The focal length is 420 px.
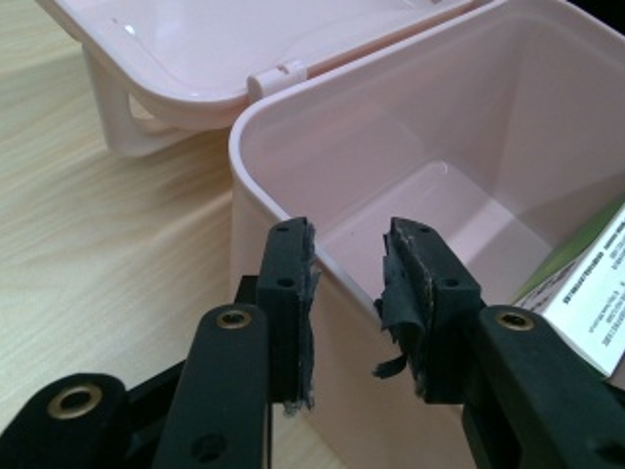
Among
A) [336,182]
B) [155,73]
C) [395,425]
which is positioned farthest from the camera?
[336,182]

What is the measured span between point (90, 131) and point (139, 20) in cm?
9.6

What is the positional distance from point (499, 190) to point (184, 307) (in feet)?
0.733

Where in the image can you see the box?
(487, 137)

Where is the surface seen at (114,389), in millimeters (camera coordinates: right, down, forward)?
(-28, 22, 60)

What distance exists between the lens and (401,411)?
0.113m

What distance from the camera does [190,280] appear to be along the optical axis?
0.761 feet

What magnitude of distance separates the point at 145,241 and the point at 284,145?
123 millimetres

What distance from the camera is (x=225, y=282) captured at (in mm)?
236

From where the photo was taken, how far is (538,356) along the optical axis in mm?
62

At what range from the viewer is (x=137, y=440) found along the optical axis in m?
0.063

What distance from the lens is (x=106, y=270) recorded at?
8.87 inches

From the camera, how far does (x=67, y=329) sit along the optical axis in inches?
8.09

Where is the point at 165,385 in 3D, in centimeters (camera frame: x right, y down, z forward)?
(-2.4, 2.4, 6.8)

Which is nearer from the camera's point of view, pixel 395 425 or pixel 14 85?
pixel 395 425

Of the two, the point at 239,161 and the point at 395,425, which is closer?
the point at 239,161

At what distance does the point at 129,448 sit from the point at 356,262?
0.665 feet

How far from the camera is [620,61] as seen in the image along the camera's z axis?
8.33 inches
